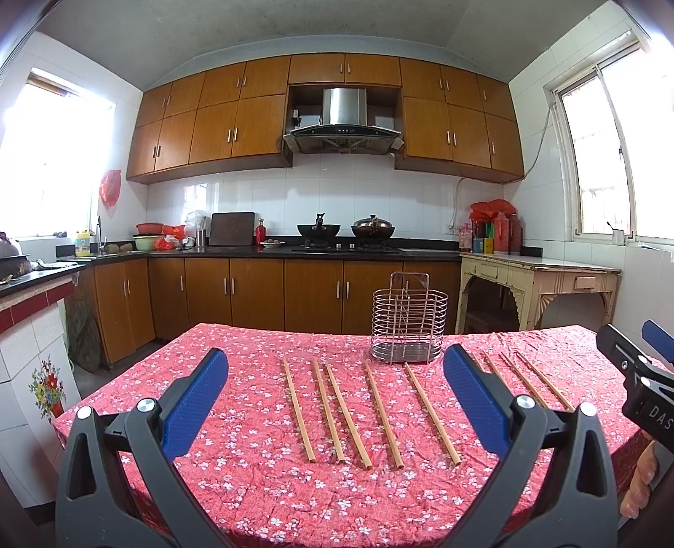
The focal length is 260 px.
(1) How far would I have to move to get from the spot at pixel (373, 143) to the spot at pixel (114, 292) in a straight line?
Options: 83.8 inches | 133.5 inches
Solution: 83.8 inches
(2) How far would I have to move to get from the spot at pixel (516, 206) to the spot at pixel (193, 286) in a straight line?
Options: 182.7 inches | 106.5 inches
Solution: 106.5 inches
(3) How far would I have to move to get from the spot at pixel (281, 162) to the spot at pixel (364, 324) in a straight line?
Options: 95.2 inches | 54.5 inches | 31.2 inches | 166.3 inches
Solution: 54.5 inches
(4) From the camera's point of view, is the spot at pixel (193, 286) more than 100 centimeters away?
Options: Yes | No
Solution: Yes
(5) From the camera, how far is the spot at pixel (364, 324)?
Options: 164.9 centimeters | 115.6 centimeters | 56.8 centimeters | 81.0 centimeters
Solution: 164.9 centimeters
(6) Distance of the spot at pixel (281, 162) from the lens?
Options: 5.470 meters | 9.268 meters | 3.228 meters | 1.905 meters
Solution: 1.905 meters
